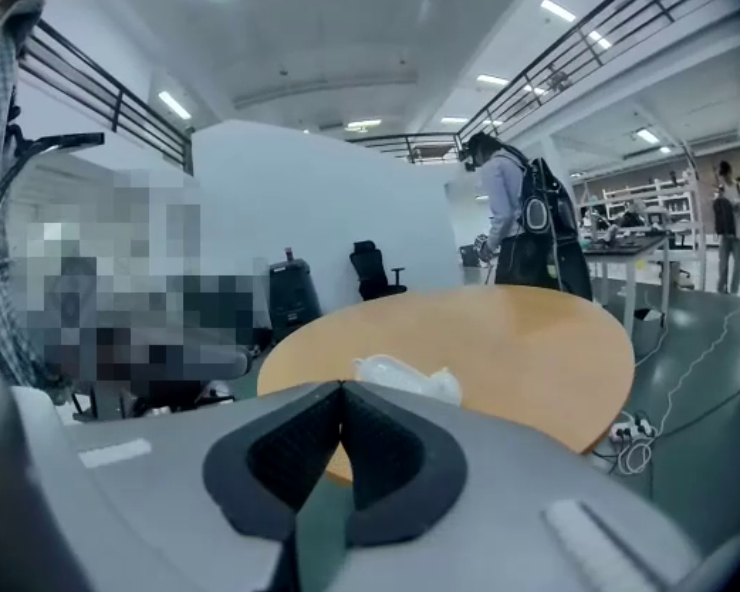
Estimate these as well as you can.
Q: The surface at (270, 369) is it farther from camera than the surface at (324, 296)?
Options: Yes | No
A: No
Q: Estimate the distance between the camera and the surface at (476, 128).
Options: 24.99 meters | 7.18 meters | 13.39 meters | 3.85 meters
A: 3.85 meters
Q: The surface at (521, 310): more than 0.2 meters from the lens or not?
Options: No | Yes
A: Yes
